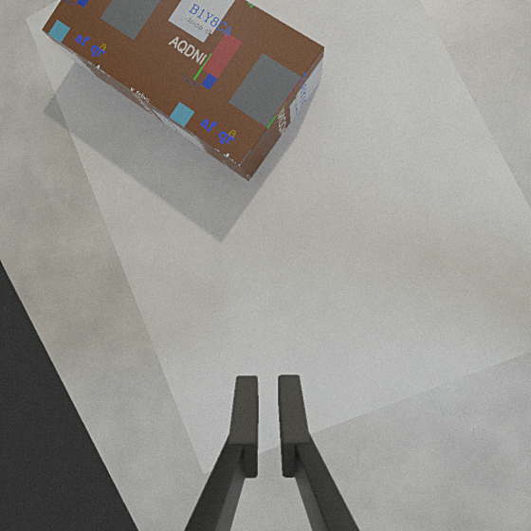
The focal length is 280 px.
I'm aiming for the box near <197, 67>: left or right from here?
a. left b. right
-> a.
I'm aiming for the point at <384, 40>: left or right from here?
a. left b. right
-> b.
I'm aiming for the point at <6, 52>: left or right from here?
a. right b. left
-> b.
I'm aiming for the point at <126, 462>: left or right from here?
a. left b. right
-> a.
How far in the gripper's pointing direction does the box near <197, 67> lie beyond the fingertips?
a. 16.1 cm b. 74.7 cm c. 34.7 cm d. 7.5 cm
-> a.
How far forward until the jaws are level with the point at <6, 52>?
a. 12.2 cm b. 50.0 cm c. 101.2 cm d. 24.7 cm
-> d.
